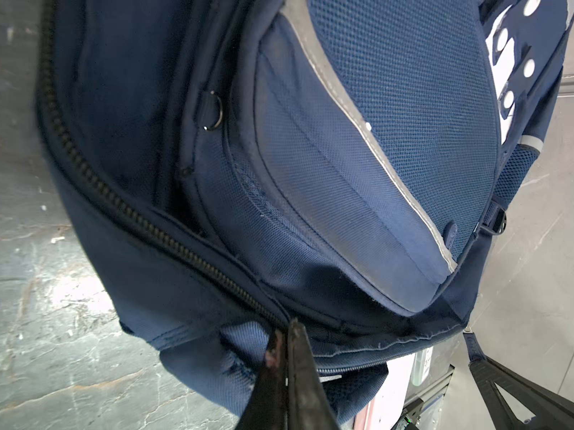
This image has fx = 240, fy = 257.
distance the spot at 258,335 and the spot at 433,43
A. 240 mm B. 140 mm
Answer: B
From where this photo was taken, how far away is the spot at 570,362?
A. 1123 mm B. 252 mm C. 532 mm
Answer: C
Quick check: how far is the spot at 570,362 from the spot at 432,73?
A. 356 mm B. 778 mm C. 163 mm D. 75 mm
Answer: B
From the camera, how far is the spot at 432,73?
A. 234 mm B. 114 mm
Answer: B
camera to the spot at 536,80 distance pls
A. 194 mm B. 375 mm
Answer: A
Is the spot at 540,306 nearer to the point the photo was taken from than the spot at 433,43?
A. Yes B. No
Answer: B
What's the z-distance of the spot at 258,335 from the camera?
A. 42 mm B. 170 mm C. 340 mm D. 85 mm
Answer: D
